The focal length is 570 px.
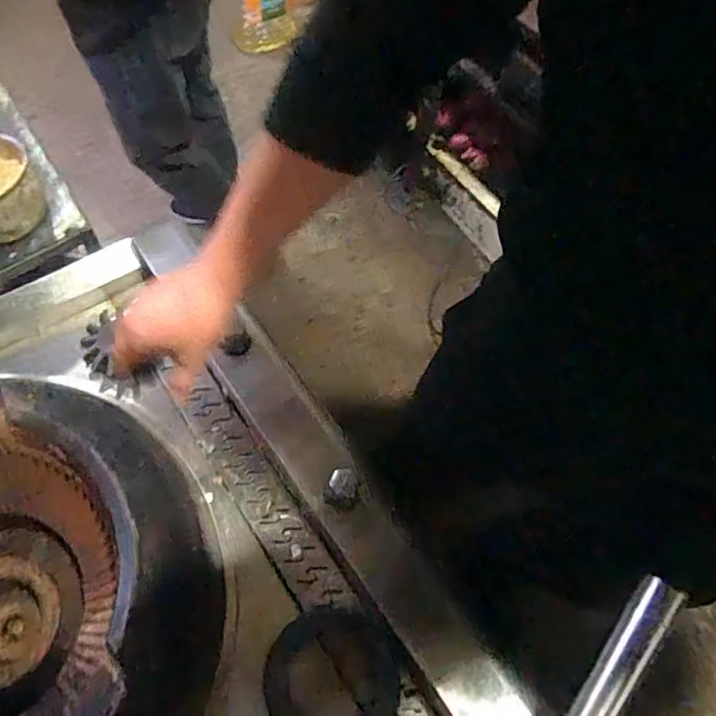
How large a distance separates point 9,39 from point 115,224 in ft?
3.319

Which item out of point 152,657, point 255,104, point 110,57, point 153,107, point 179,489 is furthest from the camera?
point 255,104

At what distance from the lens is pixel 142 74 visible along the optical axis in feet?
3.461

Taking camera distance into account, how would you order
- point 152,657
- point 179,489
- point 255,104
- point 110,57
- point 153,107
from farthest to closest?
point 255,104, point 153,107, point 110,57, point 179,489, point 152,657

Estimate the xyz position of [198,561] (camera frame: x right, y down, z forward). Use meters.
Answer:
(-0.175, 0.220, 0.599)

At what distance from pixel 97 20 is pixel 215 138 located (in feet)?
1.160

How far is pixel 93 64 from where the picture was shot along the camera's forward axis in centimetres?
98.2

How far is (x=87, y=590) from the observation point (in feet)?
1.913

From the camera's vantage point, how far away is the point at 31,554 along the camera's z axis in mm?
637

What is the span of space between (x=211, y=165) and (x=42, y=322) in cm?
72.2

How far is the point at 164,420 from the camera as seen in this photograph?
2.179 ft

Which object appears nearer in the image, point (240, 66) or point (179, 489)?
point (179, 489)

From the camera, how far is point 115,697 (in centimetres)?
45.4

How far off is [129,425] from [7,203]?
314mm

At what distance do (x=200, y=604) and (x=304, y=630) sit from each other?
0.110m

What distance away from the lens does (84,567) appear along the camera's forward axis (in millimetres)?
590

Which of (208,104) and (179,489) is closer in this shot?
(179,489)

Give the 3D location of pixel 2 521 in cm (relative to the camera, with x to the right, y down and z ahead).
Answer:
(-42.9, 19.6, 63.5)

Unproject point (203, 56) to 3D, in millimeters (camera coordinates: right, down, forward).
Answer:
(-319, -611, 1119)

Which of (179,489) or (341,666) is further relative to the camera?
(179,489)

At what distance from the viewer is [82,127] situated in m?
1.801

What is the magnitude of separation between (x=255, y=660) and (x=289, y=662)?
0.113 ft

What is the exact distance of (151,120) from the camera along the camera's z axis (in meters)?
1.139
